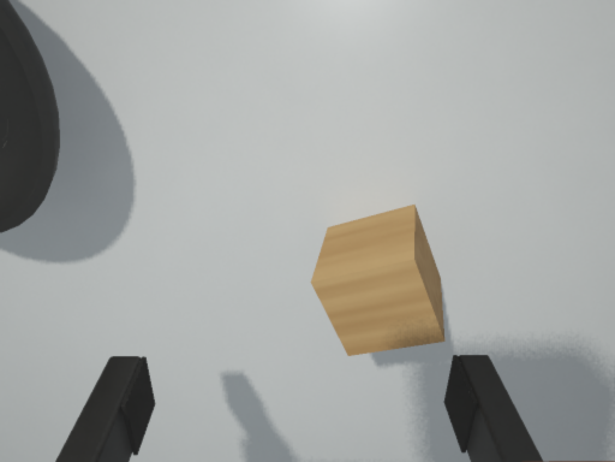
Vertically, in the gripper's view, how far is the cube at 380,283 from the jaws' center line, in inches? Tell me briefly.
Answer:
Jog 1.2 inches up.
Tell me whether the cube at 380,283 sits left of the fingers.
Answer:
no
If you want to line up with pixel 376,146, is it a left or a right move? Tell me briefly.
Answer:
From what I can see, right.
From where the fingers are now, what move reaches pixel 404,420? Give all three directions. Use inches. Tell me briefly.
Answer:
1.4 inches to the right, 1.8 inches down and 1.0 inches forward in the hand's frame.
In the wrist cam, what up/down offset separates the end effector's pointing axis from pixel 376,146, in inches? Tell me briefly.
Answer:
Target offset 2.1 inches up.
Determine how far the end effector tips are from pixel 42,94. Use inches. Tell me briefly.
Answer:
About 3.4 inches from pixel 42,94.
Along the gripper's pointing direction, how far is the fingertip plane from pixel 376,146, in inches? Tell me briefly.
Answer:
Roughly 0.8 inches ahead of the tips.
